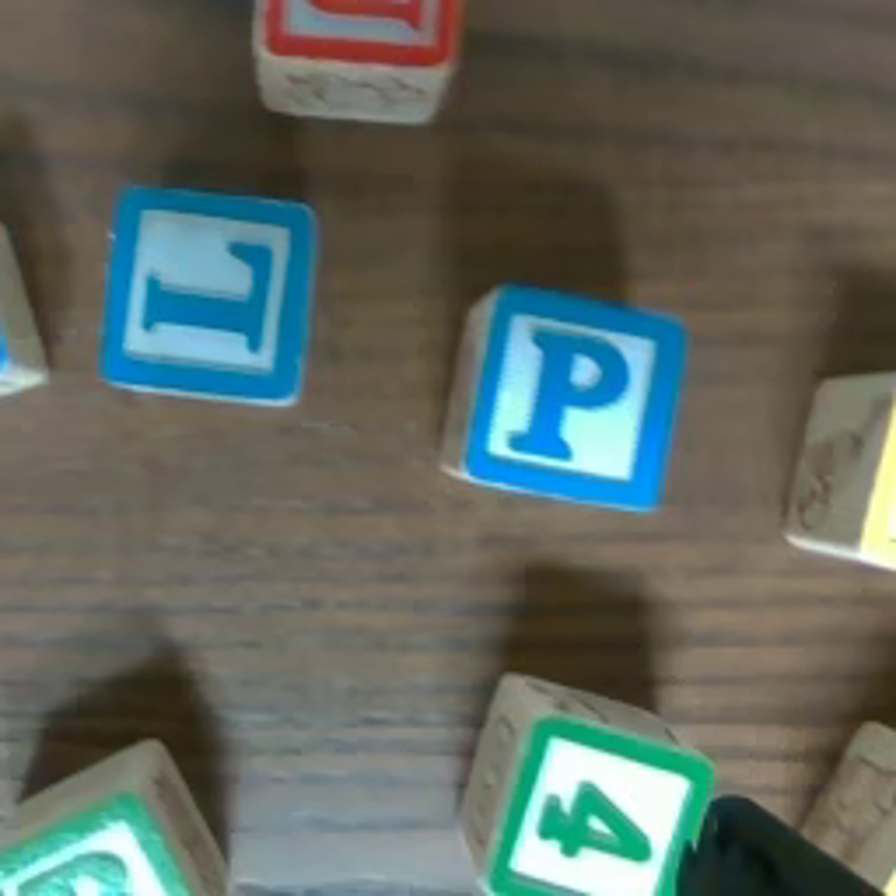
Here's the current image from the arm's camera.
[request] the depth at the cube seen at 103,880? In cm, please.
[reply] 17.3
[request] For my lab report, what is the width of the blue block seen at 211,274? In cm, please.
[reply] 3.0
